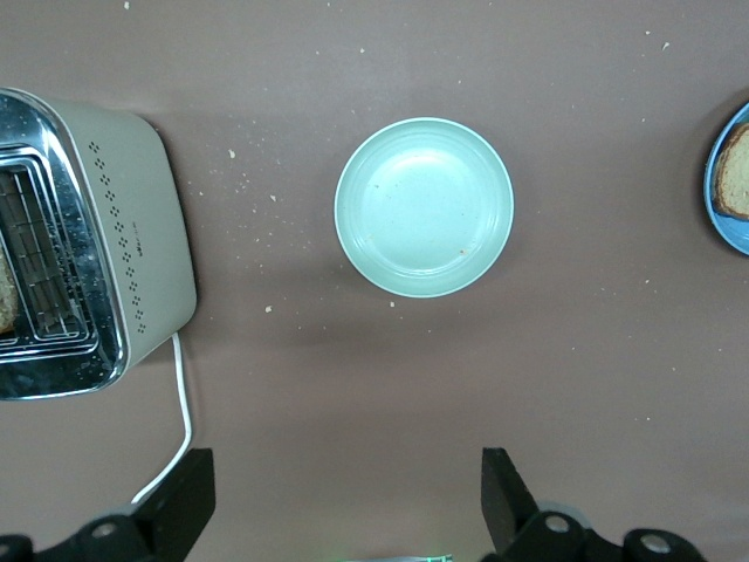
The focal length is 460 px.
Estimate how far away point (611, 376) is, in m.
0.582
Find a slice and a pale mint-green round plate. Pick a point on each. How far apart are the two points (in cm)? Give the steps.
Slice: pixel (732, 170), depth ≈ 49.2 cm
Pale mint-green round plate: pixel (425, 190), depth ≈ 51.5 cm
Gap across the image ≈ 33.4 cm
Depth gap = 51.5 - 49.2 = 2.3 cm
Distance = √(gap across the image² + depth gap²) = √(33.4² + 2.3²) = 33.5 cm
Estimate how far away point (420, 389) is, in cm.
58.6
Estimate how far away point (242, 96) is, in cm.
49.3
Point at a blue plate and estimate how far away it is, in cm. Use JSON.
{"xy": [732, 228], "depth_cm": 51.6}
